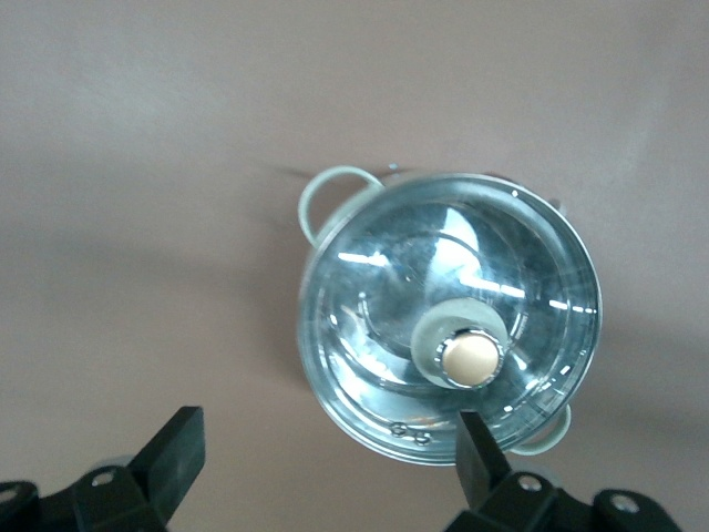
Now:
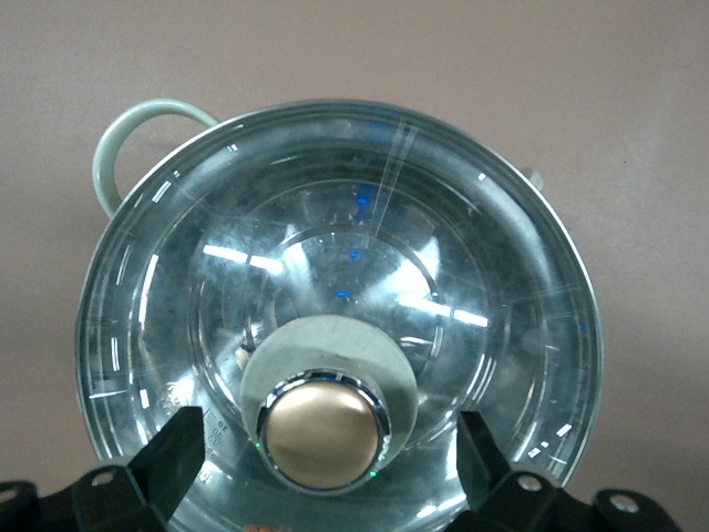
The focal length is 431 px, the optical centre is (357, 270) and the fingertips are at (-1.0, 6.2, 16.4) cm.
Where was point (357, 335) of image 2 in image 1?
[477, 308]
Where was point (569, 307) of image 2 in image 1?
[581, 281]
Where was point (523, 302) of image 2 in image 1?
[549, 278]
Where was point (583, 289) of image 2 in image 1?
[589, 270]
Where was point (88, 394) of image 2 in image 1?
[311, 354]
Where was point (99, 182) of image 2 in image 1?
[305, 217]
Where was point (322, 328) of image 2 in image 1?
[459, 305]
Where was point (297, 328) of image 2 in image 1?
[445, 306]
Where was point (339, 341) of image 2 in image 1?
[468, 312]
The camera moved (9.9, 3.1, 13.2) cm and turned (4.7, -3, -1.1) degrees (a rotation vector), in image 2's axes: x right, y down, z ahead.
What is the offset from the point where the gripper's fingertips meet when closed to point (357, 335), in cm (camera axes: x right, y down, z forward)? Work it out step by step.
Same point in image 1: (477, 308)
Lens distortion: small
Without the rotation = (477, 308) rotated by (-4.7, 3, 1.1) degrees = (502, 347)
Parallax in x = 502 - 357 = 145 px
Pixels from centre = 502 - 357 = 145 px
Depth = (focal length · move right - pixels from centre · move ahead) / parallax = (431 · 9.9 - 145 · 13.2) / 145 = (4266.9 - 1914) / 145 = 2352.9 / 145 = 16.2 cm
Right of the camera = (x - centre x) · depth / focal length = (357 - 357) · 16.2 / 431 = 0.0 cm
Down from the camera = (y - centre y) · depth / focal length = (335 - 270) · 16.2 / 431 = 2.4 cm
From the fingertips = (right, down, depth) - fingertips = (0.0, 2.4, 16.2) - (-1.0, 6.2, 16.4) = (1.0, -3.8, -0.2) cm
Would closing now pinch that exact spot? no
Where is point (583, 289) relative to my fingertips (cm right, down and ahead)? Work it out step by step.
Same point in image 1: (589, 270)
Lens distortion: small, but the point shifts too little to triangulate reliably
Estimated depth ≈ 18.1 cm
Right of the camera = (x - centre x) · depth / focal length = (583 - 357) · 18.1 / 431 = 9.5 cm
Down from the camera = (y - centre y) · depth / focal length = (289 - 270) · 18.1 / 431 = 0.8 cm
From the fingertips = (right, down, depth) - fingertips = (9.5, 0.8, 18.1) - (-1.0, 6.2, 16.4) = (10.5, -5.4, 1.7) cm
Would closing now pinch that exact spot? no
